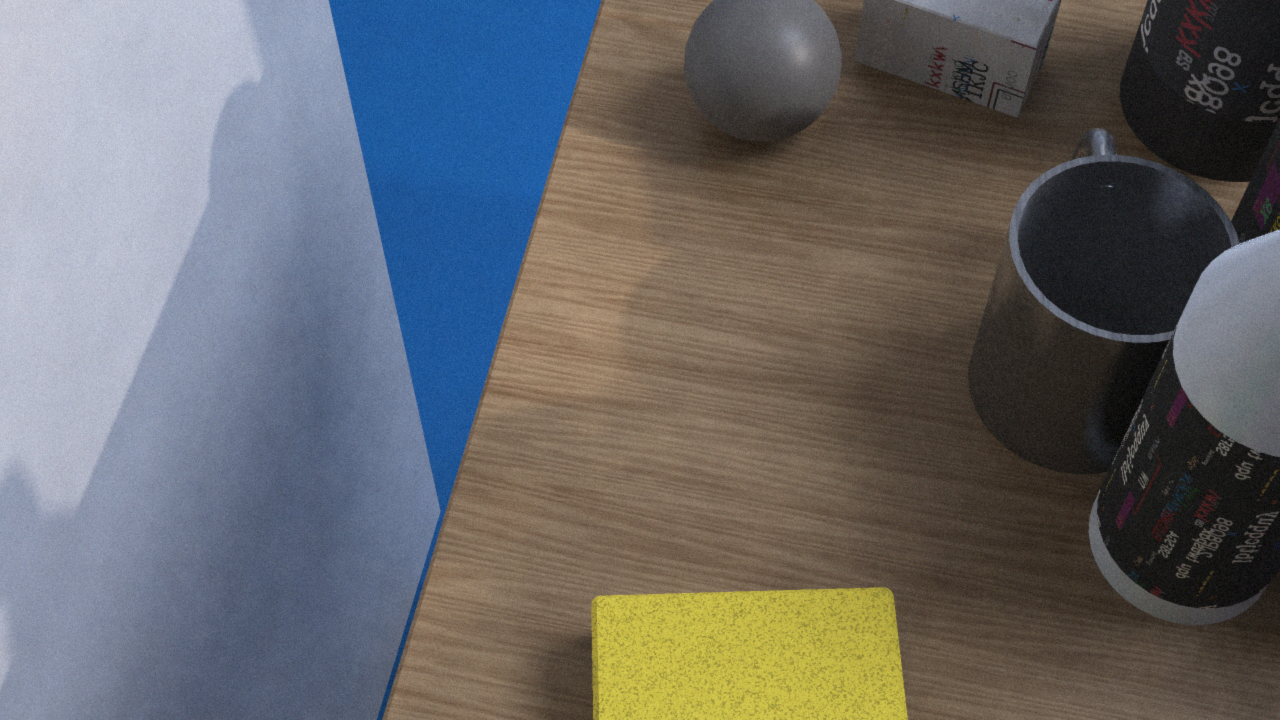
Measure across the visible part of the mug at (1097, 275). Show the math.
Actual size ≈ 12.2 cm
Endpoints: (1001, 443), (1161, 164)
Apparent size = √((1161 - 1001)² + (443 - 164)²) = 322 px
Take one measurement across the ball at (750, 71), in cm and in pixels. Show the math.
Actual size ≈ 6.5 cm
Endpoints: (684, 71), (840, 71)
Apparent size = 840 - 684 = 156 px
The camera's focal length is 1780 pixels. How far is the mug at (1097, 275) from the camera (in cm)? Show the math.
Distance = focal length × actual size / apparent size = 1780 × 12.2 / 322 = 67.4 cm
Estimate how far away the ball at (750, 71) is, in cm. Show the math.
Distance = focal length × actual size / apparent size = 1780 × 6.5 / 156 = 74.2 cm
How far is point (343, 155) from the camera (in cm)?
113.0
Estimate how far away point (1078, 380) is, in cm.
63.2
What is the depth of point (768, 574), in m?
0.665
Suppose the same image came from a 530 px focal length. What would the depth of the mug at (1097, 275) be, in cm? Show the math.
Distance = focal length × actual size / apparent size = 530 × 12.2 / 322 = 20.1 cm
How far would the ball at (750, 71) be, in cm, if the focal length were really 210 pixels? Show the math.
Distance = focal length × actual size / apparent size = 210 × 6.5 / 156 = 8.8 cm
